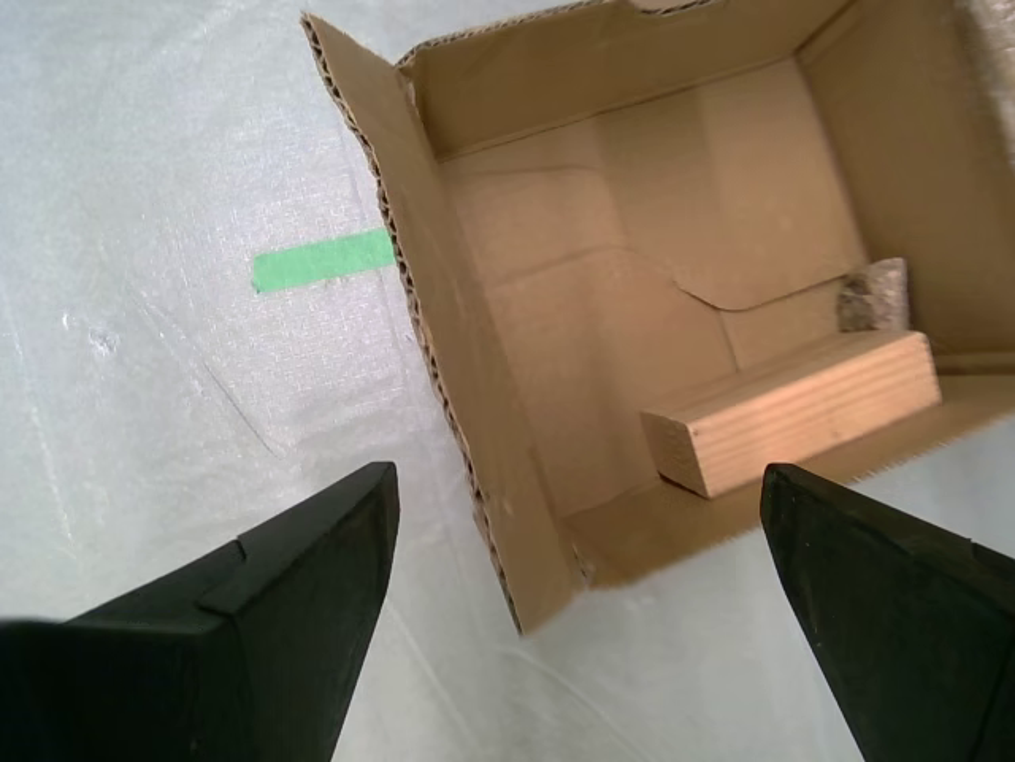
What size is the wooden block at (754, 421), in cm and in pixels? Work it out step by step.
Real size ≈ 12.4 cm
Edges: (655, 463), (929, 349)
Size in pixels = √((929 − 655)² + (463 − 349)²) = 297 px
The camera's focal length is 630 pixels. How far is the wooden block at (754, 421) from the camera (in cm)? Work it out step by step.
Depth = focal length × real size ÷ size in pixels = 630 × 12.4 ÷ 297 = 26.3 cm
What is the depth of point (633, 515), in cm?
26.8
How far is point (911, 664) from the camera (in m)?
0.071
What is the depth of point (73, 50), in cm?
27.1
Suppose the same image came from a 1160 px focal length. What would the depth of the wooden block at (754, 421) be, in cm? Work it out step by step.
Depth = focal length × real size ÷ size in pixels = 1160 × 12.4 ÷ 297 = 48.4 cm
